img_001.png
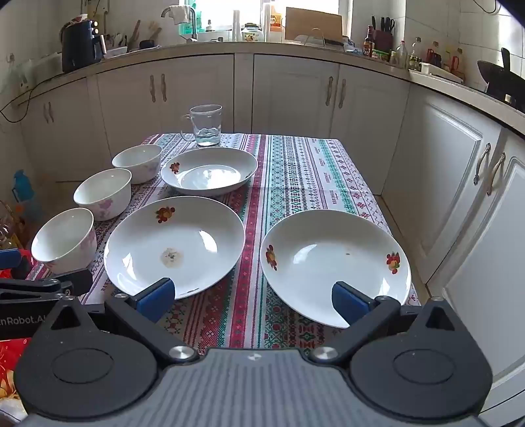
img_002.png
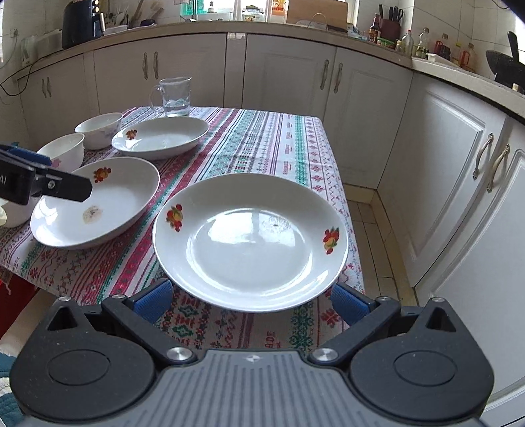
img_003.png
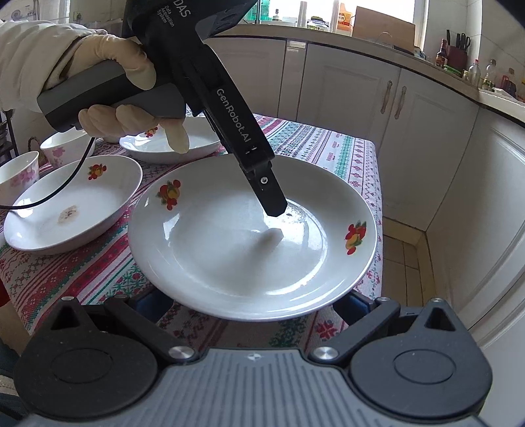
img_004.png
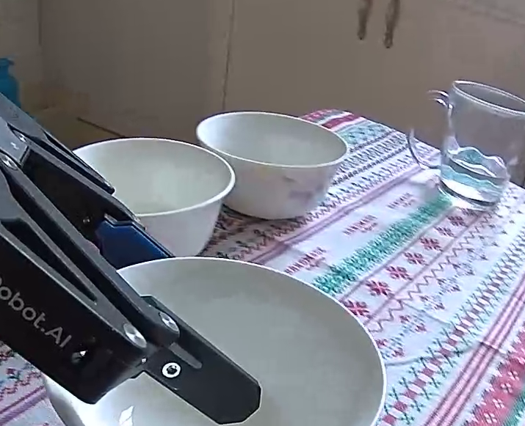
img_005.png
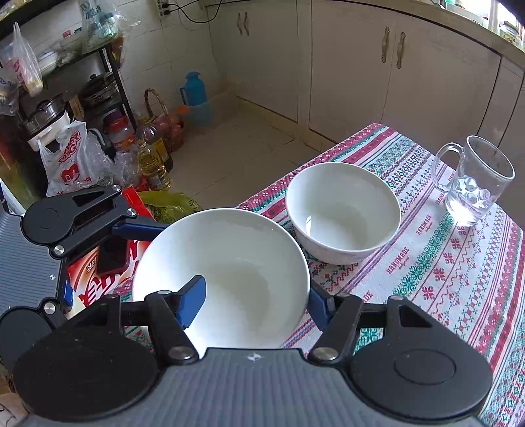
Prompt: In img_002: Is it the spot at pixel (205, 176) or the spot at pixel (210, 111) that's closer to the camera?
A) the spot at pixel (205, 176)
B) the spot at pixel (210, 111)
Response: A

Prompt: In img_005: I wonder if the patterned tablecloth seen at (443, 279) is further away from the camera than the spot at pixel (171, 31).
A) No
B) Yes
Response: A

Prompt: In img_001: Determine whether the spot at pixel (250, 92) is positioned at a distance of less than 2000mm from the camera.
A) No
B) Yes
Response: B

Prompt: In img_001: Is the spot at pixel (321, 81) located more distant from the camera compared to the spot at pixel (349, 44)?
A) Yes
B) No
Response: B

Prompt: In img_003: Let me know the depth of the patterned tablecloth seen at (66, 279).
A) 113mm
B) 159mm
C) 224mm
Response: B

